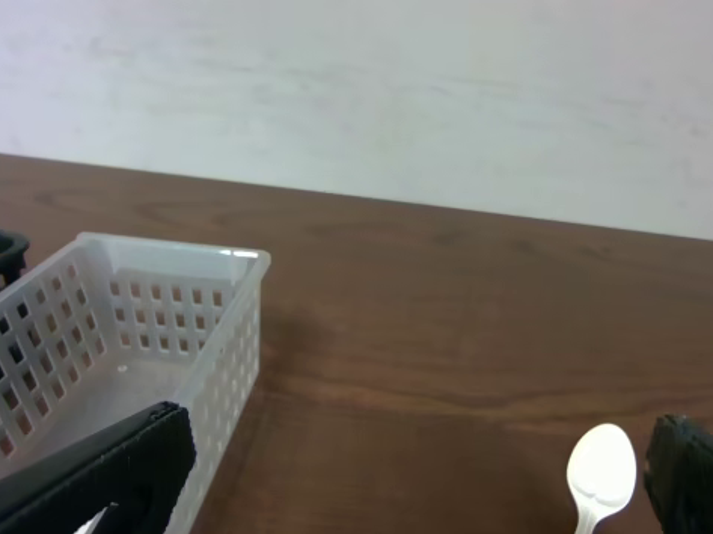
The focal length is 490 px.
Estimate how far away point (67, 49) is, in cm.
54.1
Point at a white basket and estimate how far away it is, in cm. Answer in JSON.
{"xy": [121, 332], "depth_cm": 33.2}
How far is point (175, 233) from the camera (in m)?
0.50
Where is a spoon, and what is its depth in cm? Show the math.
Position in the image: (603, 472)
Edge pixels: (569, 485), (635, 479)
Span in the image = √((635 − 569)² + (485 − 479)²) = 66 px
Actual span ≈ 3.8 cm
Distance = focal length × actual span ÷ span in the image = 490 × 3.8 ÷ 66 = 28.2 cm
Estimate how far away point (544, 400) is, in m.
0.35
